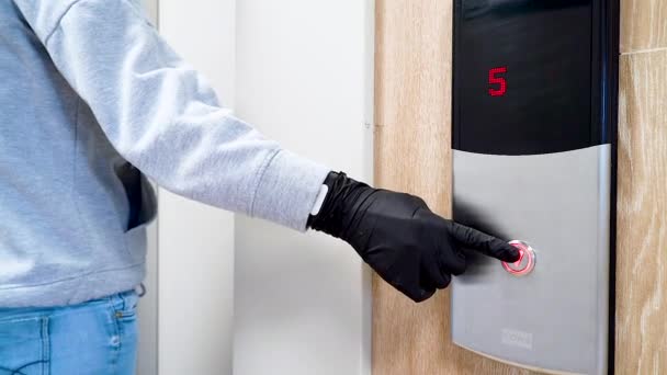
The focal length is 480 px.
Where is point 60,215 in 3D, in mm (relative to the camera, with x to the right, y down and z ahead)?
(-298, 31, 521)

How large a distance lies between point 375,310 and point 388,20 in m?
0.40

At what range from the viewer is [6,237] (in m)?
0.50

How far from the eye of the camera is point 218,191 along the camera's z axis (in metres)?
0.48

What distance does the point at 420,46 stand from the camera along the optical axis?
617 mm

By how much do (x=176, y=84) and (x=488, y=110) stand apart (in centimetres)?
33

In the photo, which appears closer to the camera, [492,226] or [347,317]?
[492,226]

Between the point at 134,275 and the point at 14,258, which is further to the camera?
the point at 134,275

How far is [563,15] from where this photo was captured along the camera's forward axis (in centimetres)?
47

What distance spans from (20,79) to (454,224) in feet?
1.63

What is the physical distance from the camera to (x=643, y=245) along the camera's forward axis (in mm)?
467

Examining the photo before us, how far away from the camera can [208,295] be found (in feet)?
3.41

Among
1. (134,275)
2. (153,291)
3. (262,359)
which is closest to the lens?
(134,275)

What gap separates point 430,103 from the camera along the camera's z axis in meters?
0.61

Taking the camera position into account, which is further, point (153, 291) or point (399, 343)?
point (153, 291)

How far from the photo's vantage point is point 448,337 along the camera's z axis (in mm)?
600

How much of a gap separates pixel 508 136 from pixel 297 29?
1.15ft

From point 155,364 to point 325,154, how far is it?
2.17 ft

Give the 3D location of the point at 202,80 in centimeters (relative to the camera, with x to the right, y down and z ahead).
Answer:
(-15, -12, 53)

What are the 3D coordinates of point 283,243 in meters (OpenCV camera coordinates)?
(-0.08, 0.09, 0.72)

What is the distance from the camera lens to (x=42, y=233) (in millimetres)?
508

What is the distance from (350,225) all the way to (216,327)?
641 mm

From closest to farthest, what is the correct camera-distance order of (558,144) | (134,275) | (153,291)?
(558,144), (134,275), (153,291)
